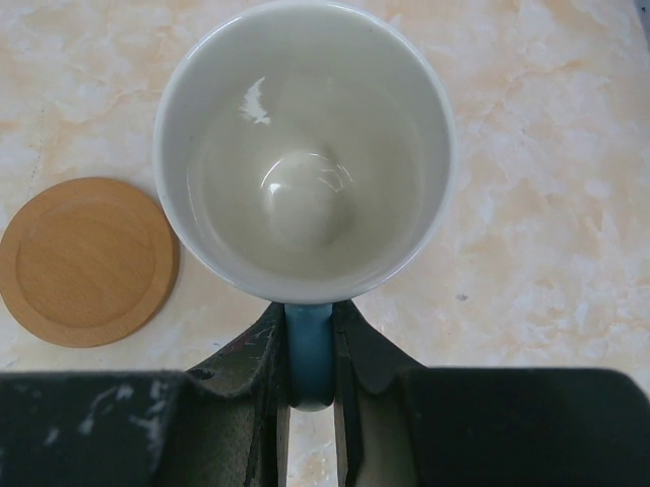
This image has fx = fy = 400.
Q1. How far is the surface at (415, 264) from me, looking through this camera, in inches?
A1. Approximately 9 inches

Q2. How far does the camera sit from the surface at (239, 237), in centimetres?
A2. Approximately 14 centimetres

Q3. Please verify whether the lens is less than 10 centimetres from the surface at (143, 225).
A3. No

